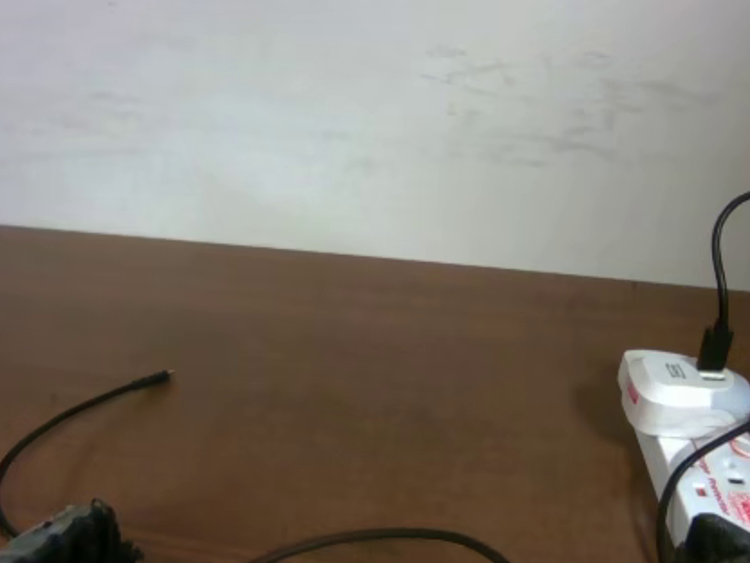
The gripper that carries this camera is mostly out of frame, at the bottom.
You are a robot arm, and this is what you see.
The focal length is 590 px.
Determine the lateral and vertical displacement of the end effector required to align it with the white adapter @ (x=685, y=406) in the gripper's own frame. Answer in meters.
It's 0.162 meters to the right and 0.115 meters down.
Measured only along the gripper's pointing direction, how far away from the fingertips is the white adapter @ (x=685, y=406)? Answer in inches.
Still 8.6 inches.
